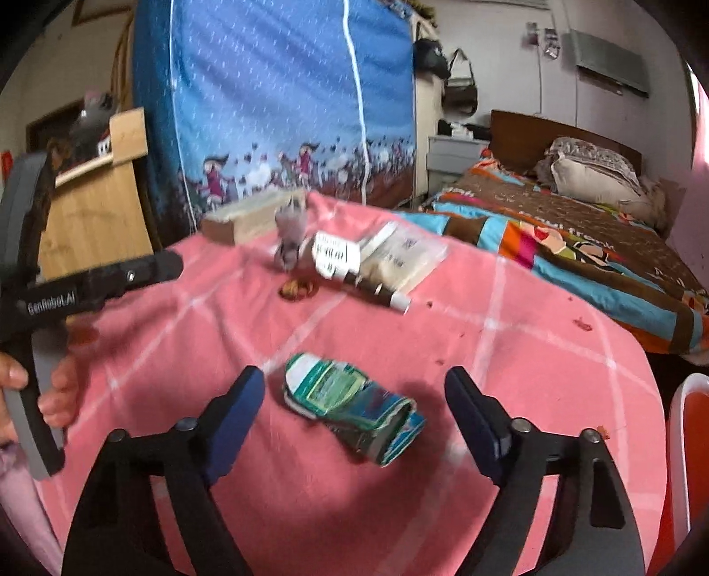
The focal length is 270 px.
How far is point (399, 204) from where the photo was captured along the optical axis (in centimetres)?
160.4

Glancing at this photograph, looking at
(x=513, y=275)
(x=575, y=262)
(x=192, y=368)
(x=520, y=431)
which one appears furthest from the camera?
(x=575, y=262)

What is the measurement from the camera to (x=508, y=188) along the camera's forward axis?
1181 mm

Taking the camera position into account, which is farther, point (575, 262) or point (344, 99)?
point (344, 99)

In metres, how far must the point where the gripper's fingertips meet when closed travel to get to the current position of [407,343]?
0.043

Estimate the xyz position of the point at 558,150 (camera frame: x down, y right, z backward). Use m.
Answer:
(-0.982, 1.397, -1.244)

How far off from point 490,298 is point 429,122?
84.02 inches

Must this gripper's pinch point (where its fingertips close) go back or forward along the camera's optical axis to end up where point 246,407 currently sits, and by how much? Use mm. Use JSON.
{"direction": "back", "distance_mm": 42}

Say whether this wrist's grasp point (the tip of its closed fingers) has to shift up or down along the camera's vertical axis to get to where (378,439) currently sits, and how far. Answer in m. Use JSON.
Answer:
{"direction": "down", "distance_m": 0.018}

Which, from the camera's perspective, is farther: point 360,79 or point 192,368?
point 360,79

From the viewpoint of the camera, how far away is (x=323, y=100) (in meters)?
0.827

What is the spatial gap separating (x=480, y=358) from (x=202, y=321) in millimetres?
192

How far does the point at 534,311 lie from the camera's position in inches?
6.82

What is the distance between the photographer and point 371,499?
0.083 metres

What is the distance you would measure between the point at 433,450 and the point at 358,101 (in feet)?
4.136

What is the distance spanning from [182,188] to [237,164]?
0.591ft

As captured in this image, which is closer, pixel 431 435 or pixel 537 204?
pixel 431 435

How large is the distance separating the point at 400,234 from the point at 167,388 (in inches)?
8.44

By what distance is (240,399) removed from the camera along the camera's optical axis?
8.4 centimetres

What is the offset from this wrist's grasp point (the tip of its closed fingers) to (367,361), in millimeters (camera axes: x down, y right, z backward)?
(0, 8, -18)

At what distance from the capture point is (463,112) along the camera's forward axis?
186.0 cm

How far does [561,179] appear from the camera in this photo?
1214 mm

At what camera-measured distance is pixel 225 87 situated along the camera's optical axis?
21.69 inches

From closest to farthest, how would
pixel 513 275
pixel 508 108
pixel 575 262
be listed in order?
pixel 513 275, pixel 575 262, pixel 508 108

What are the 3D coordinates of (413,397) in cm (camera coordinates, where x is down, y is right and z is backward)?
(4.9, 3.0, -12.4)

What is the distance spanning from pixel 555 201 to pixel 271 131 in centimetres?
134.0

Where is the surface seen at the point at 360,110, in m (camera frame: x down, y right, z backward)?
(-0.815, 0.038, -0.998)
